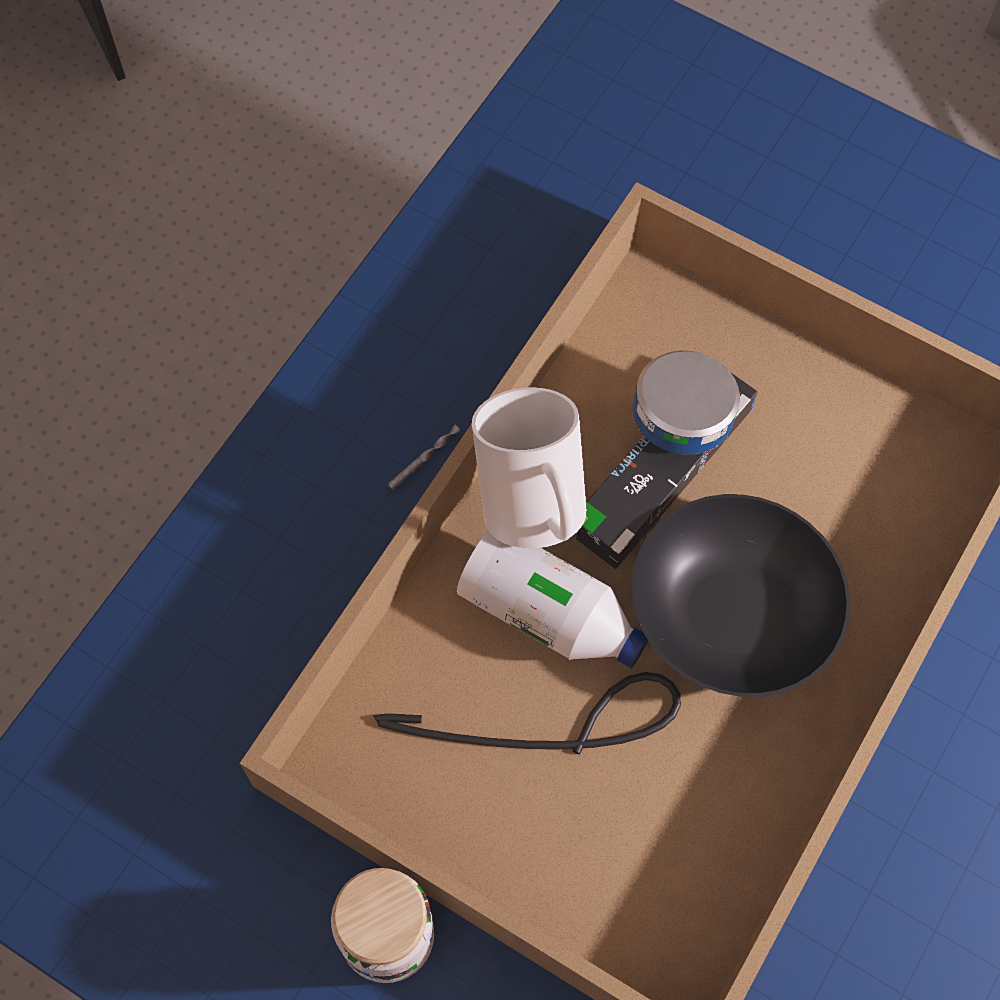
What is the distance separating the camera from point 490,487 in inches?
49.95

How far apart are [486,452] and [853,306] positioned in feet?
1.177

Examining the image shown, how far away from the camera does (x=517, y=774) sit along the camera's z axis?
129.7cm

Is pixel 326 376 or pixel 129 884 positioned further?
pixel 326 376

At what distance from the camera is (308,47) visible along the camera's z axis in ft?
8.833

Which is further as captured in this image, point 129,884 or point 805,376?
point 805,376

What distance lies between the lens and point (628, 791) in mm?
1292

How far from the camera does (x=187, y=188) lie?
2.585m

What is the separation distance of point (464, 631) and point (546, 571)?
0.096m

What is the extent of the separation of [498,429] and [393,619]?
18.1 centimetres

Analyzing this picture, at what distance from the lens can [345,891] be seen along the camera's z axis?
116.6 cm

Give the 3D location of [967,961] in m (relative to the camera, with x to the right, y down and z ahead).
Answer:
(0.353, 0.349, 1.246)

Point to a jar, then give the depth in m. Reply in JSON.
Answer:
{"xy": [383, 925], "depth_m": 1.157}

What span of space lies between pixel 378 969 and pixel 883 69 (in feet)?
6.452

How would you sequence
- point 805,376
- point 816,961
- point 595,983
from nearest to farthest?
point 595,983, point 816,961, point 805,376

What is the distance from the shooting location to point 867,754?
1232 mm

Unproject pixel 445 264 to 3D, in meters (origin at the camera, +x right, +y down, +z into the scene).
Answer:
(-0.049, -0.212, 1.482)

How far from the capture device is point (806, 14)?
2723mm
